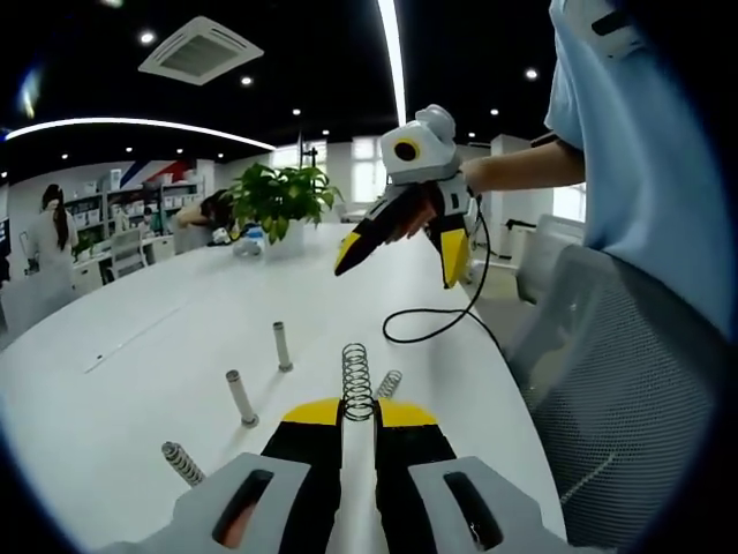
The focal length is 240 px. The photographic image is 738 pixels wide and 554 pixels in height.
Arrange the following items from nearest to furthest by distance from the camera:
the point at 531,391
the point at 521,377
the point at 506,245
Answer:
1. the point at 531,391
2. the point at 521,377
3. the point at 506,245

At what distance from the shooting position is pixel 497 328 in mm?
848

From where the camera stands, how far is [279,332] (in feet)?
0.785

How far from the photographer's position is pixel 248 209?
2.271 feet

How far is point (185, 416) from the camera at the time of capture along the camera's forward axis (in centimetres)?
16.6

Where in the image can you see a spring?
(182,464)

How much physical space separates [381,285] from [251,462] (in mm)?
486

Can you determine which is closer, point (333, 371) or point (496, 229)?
point (333, 371)

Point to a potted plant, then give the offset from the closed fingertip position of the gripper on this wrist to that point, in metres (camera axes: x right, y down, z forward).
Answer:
(277, 202), offset (-0.267, -0.318, 0.570)

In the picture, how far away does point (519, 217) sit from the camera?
3.824m

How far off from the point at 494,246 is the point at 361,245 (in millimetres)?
4772

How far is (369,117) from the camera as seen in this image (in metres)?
4.111

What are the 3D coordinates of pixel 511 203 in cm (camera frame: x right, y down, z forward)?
(283.1, -158.2, 381.2)

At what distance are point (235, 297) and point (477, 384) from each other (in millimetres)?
462

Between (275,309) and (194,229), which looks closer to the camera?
(275,309)

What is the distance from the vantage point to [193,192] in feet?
14.515

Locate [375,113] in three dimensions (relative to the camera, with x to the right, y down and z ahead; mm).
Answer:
(249, -3447, 3952)

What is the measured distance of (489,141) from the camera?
4.191m

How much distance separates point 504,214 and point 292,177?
4.433 meters
